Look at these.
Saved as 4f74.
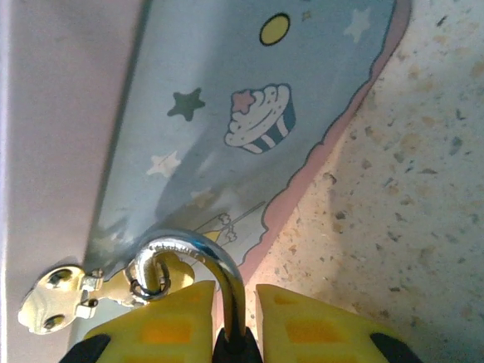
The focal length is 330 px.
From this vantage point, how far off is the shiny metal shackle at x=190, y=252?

About 7.3 centimeters.

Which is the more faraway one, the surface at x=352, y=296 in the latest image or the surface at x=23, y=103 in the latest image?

The surface at x=352, y=296 in the latest image.

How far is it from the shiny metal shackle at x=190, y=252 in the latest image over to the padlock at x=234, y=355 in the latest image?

About 2.5 centimeters.

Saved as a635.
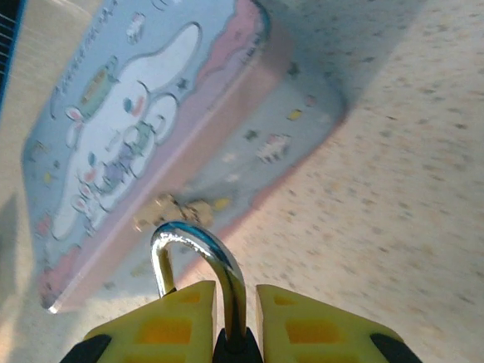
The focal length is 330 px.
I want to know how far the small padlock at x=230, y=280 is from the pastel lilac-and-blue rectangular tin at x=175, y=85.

About 8.2 centimeters.

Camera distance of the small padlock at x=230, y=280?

About 7.2 centimeters.

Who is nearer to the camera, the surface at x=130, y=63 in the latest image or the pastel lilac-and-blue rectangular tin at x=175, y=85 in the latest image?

The pastel lilac-and-blue rectangular tin at x=175, y=85 in the latest image.

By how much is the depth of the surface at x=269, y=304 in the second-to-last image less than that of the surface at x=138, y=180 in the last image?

5.3 centimeters.

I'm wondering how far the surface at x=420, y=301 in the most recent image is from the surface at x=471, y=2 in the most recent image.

About 12.3 centimeters.

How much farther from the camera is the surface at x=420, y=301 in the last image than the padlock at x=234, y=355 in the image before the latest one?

5.5 centimeters.

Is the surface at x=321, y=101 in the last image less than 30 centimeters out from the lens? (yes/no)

Yes.

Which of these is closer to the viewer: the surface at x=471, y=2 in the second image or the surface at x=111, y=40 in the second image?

The surface at x=471, y=2 in the second image.

